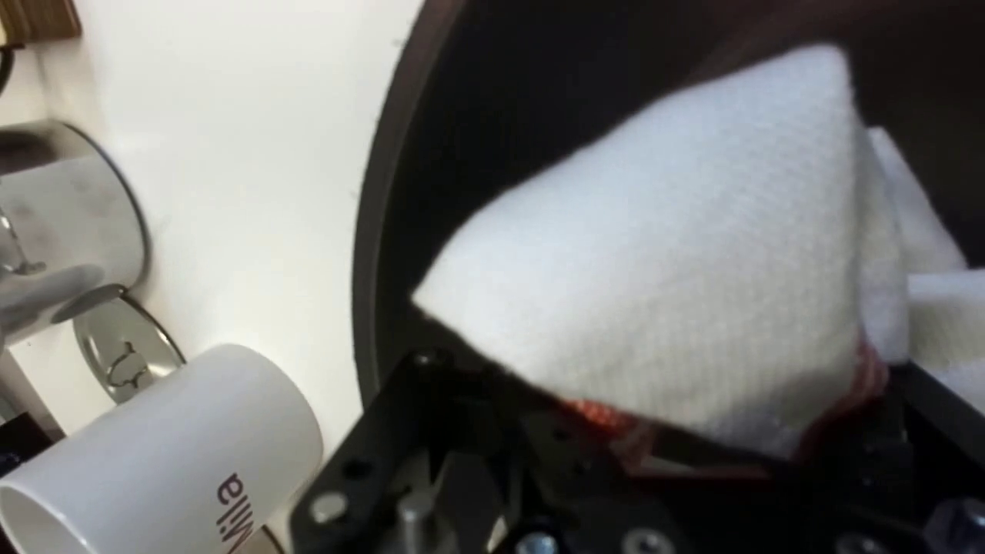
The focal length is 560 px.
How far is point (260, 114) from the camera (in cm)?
20.7
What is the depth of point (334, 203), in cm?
21.0
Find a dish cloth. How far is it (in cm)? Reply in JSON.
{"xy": [665, 279], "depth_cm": 10.8}
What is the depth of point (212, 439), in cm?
23.8
